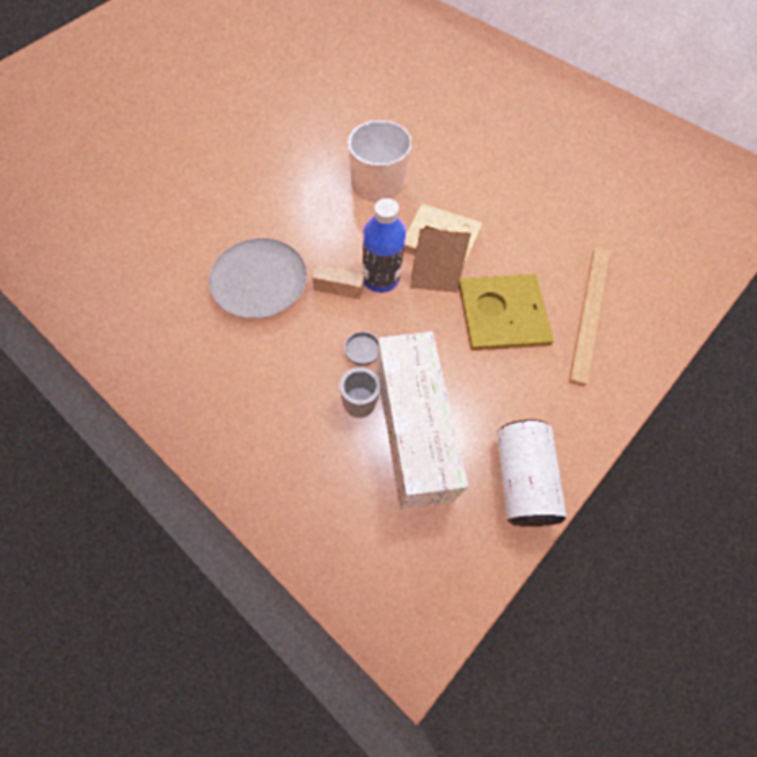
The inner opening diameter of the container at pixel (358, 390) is 43 mm.
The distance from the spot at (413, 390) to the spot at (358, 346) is 153 mm.
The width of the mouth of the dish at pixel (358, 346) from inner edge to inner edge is 50 mm.
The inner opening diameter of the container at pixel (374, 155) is 97 mm.
